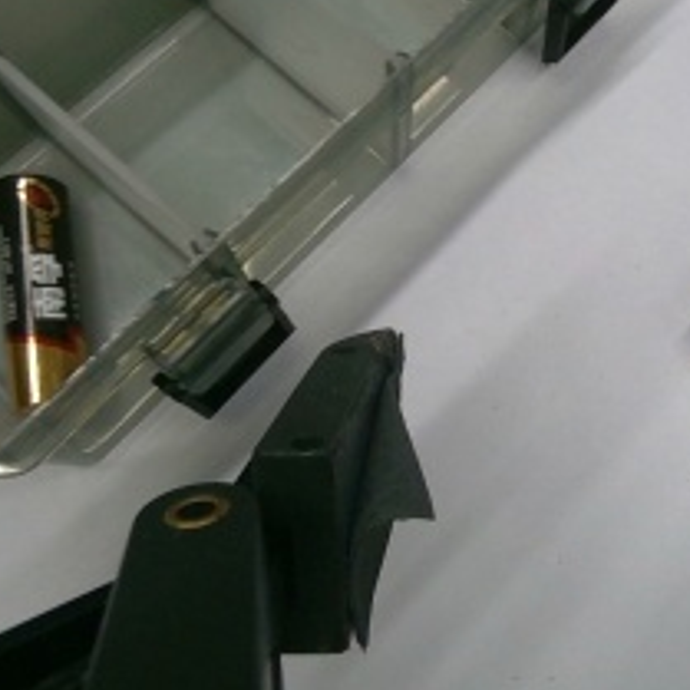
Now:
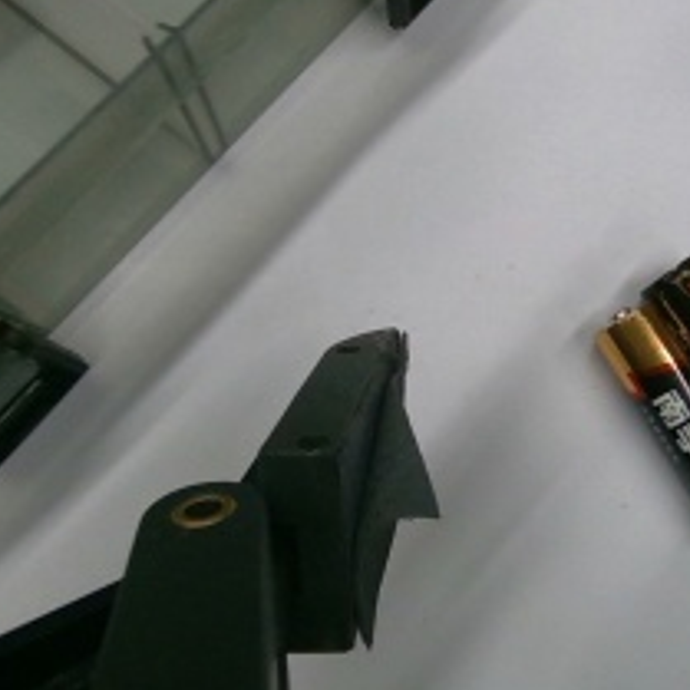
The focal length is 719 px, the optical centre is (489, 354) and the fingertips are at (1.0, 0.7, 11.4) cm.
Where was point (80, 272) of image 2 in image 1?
[298, 249]
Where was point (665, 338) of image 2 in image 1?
out of view
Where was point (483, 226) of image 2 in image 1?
[615, 231]
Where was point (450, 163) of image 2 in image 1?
[588, 177]
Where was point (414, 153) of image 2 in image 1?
[558, 168]
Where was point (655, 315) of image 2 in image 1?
out of view
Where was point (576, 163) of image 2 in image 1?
out of view
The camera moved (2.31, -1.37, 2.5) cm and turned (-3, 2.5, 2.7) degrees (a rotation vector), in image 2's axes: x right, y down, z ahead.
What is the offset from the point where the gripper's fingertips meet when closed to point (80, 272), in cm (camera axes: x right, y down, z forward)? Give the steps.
Match in image 1: (298, 249)
Lens distortion: small
Corrected for the turn = (298, 249) rotated by (3, -2.5, -2.7) degrees = (256, 219)
Disparity in x = 256 - 80 = 176 px
Pixels from centre = 256 - 489 = -233 px
Depth = (focal length * move right - pixels from centre * move ahead) / disparity = (719 * 2.31 - (-233) * 2.5) / 176 = (1660.89 - (-582.5)) / 176 = 2243.39 / 176 = 12.7 cm
Right of the camera = (x - centre x) * depth / focal length = (80 - 489) * 12.7 / 719 = -7.2 cm
Down from the camera = (y - centre y) * depth / focal length = (272 - 354) * 12.7 / 719 = -1.4 cm
From the fingertips = (right, down, depth) - fingertips = (-7.2, -1.4, 12.7) - (1.0, 0.7, 11.4) = (-8.2, -2.1, 1.3) cm
Would the fingertips close on that exact spot? no
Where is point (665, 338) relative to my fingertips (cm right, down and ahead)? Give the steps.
Match in image 1: out of view, so can't triangulate
Depth by eye ≈ 14.2 cm
Right of the camera = (x - centre x) * depth / focal length = (665 - 489) * 14.2 / 719 = 3.5 cm
Down from the camera = (y - centre y) * depth / focal length = (338 - 354) * 14.2 / 719 = -0.3 cm
From the fingertips = (right, down, depth) - fingertips = (3.5, -0.3, 14.2) - (1.0, 0.7, 11.4) = (2.5, -1.0, 2.8) cm
Would the fingertips close on that exact spot? no
